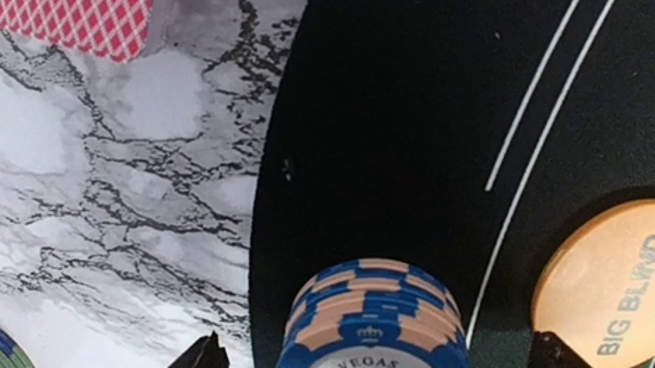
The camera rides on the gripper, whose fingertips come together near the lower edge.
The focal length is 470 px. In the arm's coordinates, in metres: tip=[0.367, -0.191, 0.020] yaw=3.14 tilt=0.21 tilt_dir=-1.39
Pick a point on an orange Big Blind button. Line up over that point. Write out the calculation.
Orange Big Blind button: pixel (623, 288)
Going straight down, the gripper lands at: (377, 362)
Error right in the image ≈ 0.057 m
Error up in the image ≈ 0.011 m
Image right, in the arm's axes = (cos(yaw), sin(yaw)) = (cos(3.14), sin(3.14)) = (-1.000, 0.002)
Image up, in the arm's axes = (-sin(yaw), cos(yaw)) = (-0.002, -1.000)
Move = error right * image right + error up * image up = 0.057 * (-1.000, 0.002) + 0.011 * (-0.002, -1.000) = (-0.057, -0.011) m
New position = tip + move = (0.367, -0.191) + (-0.057, -0.011) = (0.310, -0.202) m
Distance to move = sqrt((-0.057)^2 + (-0.011)^2) = 0.058 m
Lined up before moving (within 0.02 m)? 0.058 >= 0.02, so no
